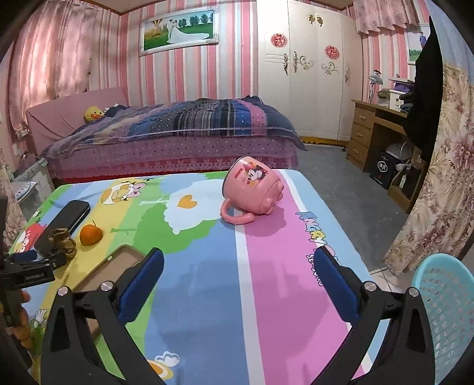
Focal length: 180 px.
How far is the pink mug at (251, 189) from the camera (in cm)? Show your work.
Physical size ≈ 9.7 cm
Endpoints: (229, 223), (267, 166)
Size in pixels = √((267 - 229)² + (223 - 166)²) = 69 px
Distance = focal length × physical size / size in pixels = 180 × 9.7 / 69 = 25.3 cm
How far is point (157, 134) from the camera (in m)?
0.933
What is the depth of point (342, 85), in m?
1.876
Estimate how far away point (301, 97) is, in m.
2.026
